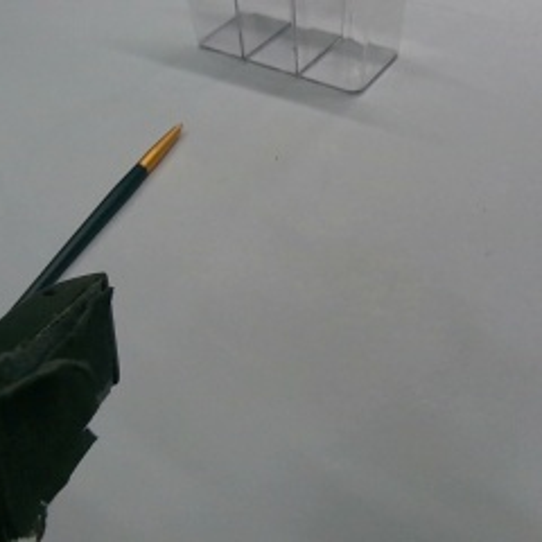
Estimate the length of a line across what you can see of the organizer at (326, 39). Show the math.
Physical span ≈ 12.9 cm
Edge pixels: (202, 46), (396, 46)
Apparent span = 396 − 202 = 194 px
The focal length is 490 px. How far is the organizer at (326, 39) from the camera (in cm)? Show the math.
Distance from the camera = focal length × physical span ÷ apparent span = 490 × 12.9 ÷ 194 = 32.6 cm
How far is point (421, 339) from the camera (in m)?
0.191
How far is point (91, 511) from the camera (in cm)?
15.7
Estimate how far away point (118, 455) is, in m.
0.168
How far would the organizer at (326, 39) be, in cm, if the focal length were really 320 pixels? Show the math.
Distance from the camera = focal length × physical span ÷ apparent span = 320 × 12.9 ÷ 194 = 21.3 cm
